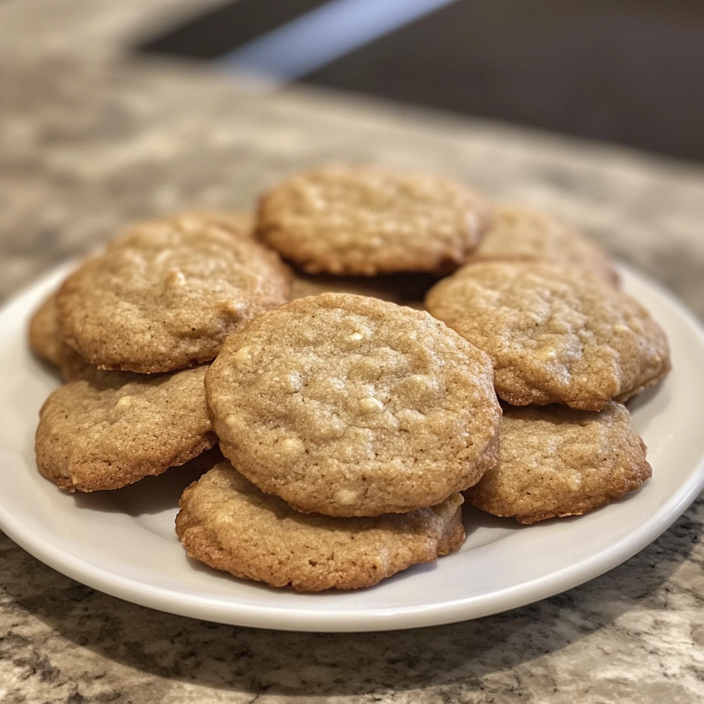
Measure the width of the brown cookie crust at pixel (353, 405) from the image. Roughly 8 cm
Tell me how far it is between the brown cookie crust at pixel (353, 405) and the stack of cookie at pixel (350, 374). Roughly 1 cm
